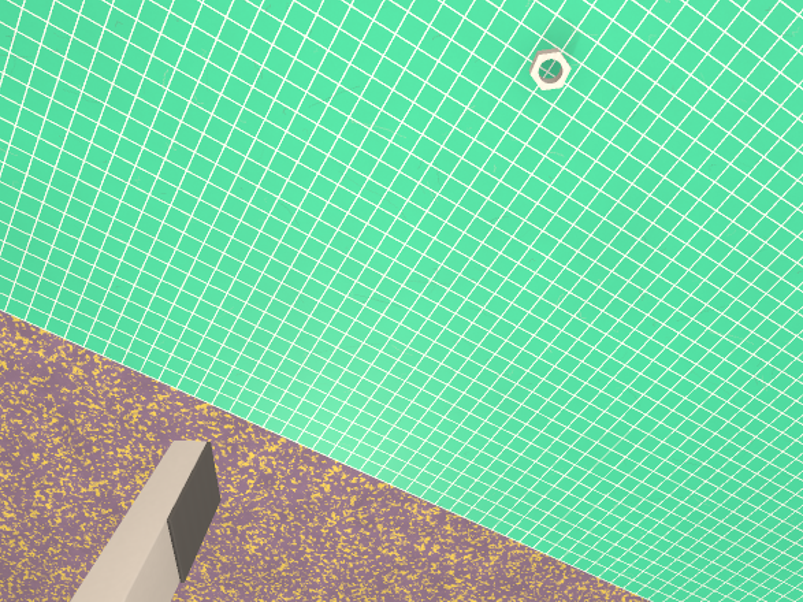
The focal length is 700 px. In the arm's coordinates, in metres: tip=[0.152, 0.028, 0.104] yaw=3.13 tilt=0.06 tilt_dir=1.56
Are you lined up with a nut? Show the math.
Nut: pixel (553, 81)
Where the gripper would land: (492, 129)
Offset right in the picture ≈ 0.022 m
Offset up in the picture ≈ 0.020 m
Picture right, in the arm's axes = (cos(yaw), sin(yaw)) = (cos(3.13), sin(3.13)) = (-1.000, 0.012)
Picture up, in the arm's axes = (-sin(yaw), cos(yaw)) = (-0.012, -1.000)
Move = offset right * picture right + offset up * picture up = 0.022 * (-1.000, 0.012) + 0.020 * (-0.012, -1.000) = (-0.022, -0.020) m
Target = tip + move = (0.152, 0.028) + (-0.022, -0.020) = (0.130, 0.008) m
Length of the move = sqrt((-0.022)^2 + (-0.020)^2) = 0.030 m
Lined up (within 0.02 m)? 0.030 >= 0.02, so no
